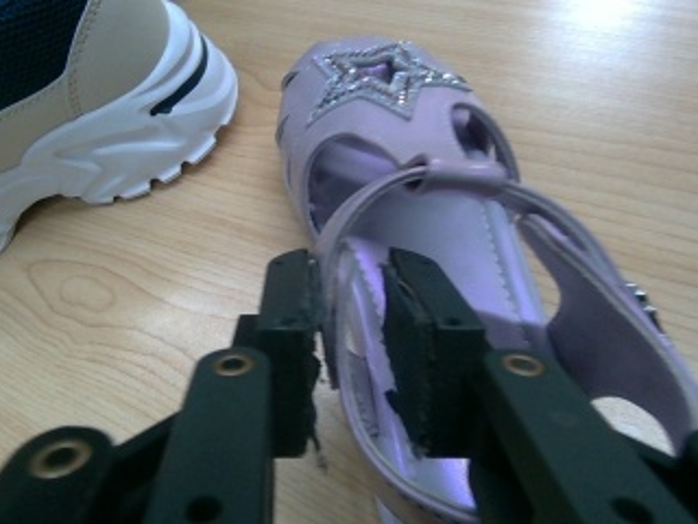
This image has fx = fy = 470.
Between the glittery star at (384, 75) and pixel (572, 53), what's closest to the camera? the glittery star at (384, 75)
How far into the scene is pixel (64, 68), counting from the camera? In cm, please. 14.6 centimeters
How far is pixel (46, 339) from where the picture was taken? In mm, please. 157 millimeters
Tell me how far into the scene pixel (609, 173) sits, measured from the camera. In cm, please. 17.5 centimeters
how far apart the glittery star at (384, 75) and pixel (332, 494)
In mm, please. 118 millimeters
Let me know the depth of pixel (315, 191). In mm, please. 135 millimeters
